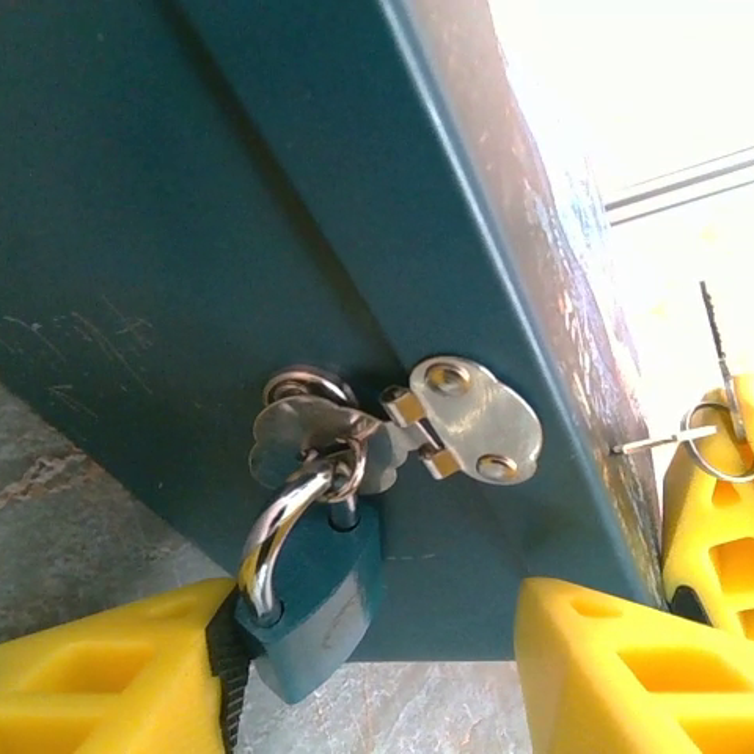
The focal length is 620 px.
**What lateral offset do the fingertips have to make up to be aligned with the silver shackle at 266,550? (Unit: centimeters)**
1.4 centimeters to the left

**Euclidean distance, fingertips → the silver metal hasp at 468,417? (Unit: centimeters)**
4.0 centimeters

